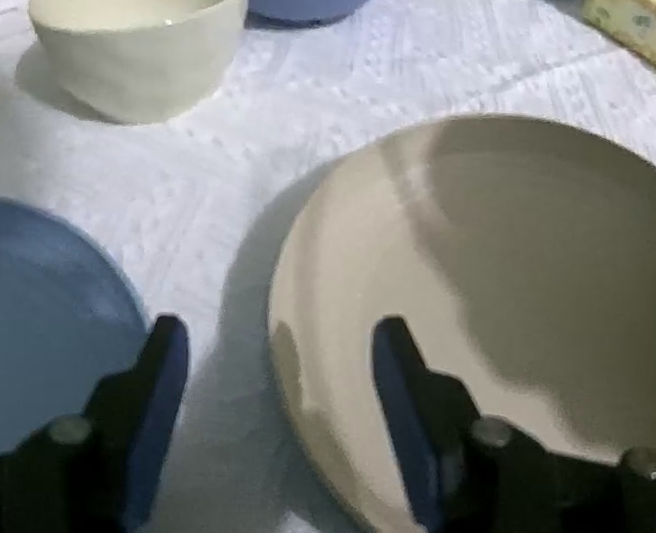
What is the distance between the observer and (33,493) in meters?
0.06

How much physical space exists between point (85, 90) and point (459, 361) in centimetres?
21.0

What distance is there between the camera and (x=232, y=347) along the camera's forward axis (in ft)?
0.61

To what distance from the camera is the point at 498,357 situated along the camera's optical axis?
0.611ft

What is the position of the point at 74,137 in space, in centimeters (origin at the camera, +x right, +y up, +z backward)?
(-13.2, 6.5, -24.8)

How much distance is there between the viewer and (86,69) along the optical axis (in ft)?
0.71

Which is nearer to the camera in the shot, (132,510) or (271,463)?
(132,510)

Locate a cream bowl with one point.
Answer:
(141,31)

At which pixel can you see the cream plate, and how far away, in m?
[521, 333], 0.193 m

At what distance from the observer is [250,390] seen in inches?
6.94

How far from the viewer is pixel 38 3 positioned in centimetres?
22.2

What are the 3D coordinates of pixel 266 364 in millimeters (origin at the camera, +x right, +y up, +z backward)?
(-21, -34, -183)

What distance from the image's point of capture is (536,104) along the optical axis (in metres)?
0.29

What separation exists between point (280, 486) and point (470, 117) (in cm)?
16.7

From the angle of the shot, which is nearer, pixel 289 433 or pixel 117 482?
pixel 117 482

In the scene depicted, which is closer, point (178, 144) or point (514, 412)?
point (514, 412)

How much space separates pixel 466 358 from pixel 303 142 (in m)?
0.14

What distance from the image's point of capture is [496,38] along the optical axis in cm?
34.3
